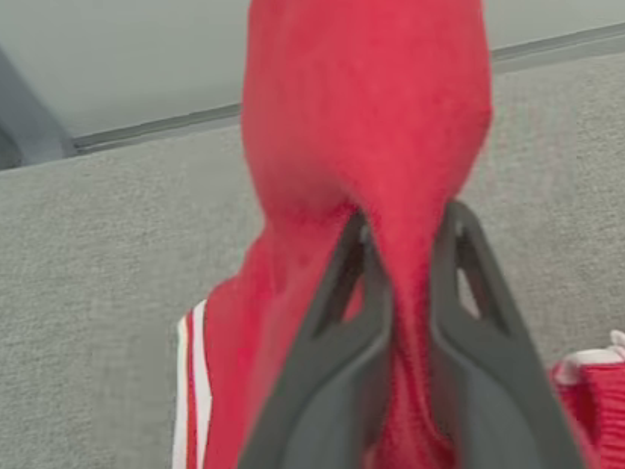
Between the point at (105, 383) and the point at (541, 6), the one more in the foreground is the point at (105, 383).
The direct distance between the point at (164, 82) and the point at (156, 53) works out to 0.038 m.
For the point at (120, 21) versus the point at (503, 354), the deeper object is the point at (120, 21).
A straight line from the point at (503, 354) to the point at (120, 21) would be 0.652 m long.
